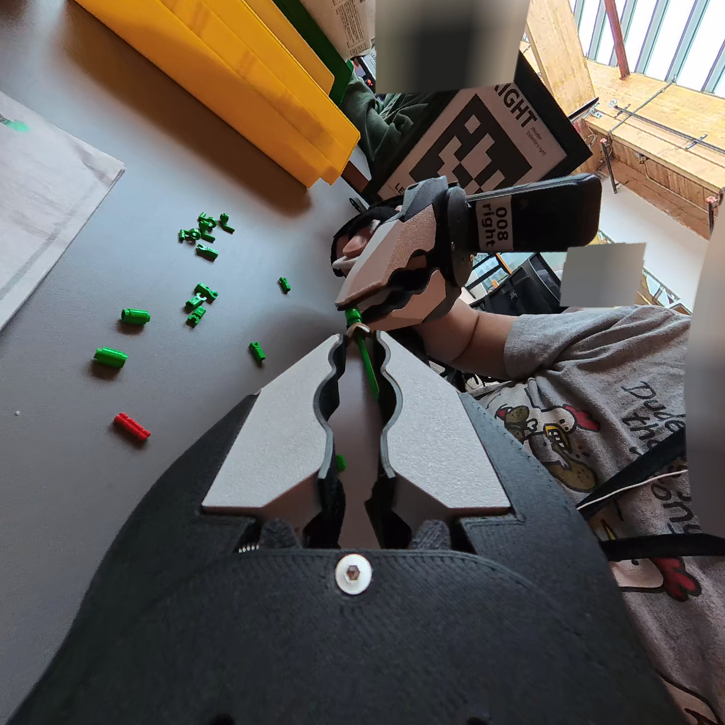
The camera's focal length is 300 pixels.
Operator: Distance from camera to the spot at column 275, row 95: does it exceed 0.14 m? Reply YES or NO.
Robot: YES
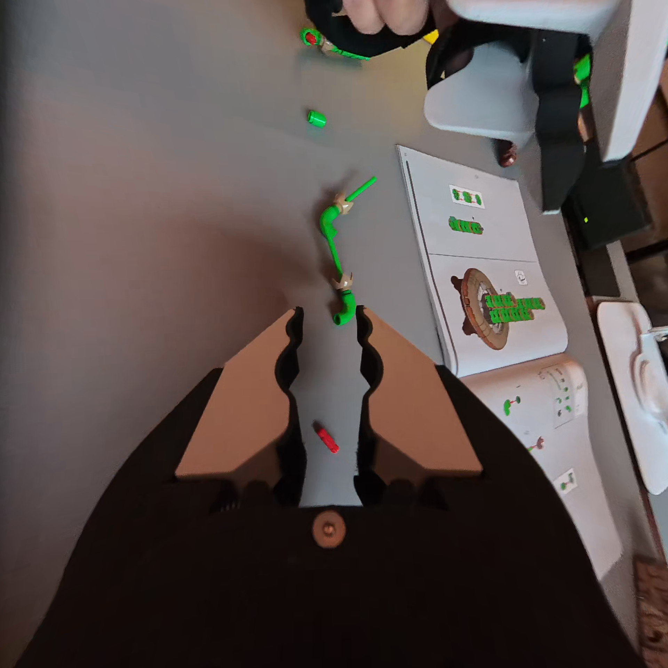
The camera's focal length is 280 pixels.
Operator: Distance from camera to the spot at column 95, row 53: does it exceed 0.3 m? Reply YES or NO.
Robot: NO
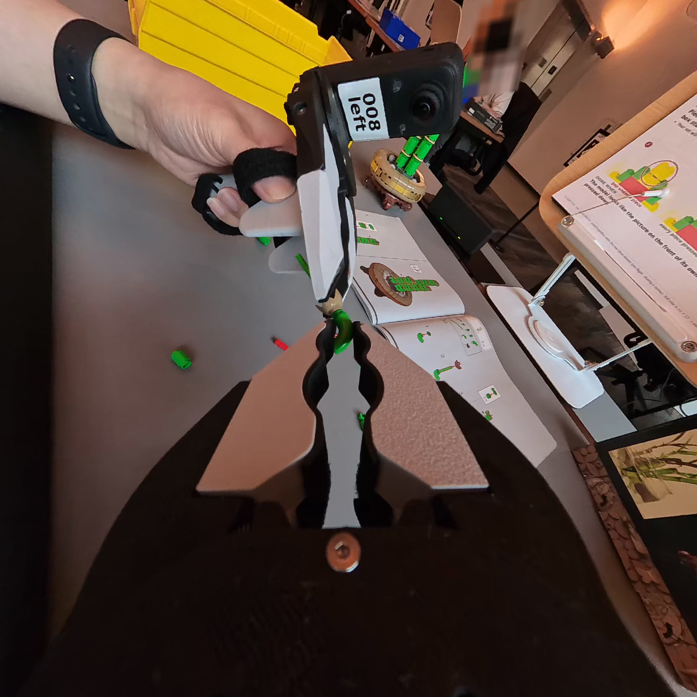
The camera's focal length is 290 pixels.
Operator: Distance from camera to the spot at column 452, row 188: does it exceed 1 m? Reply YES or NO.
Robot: NO
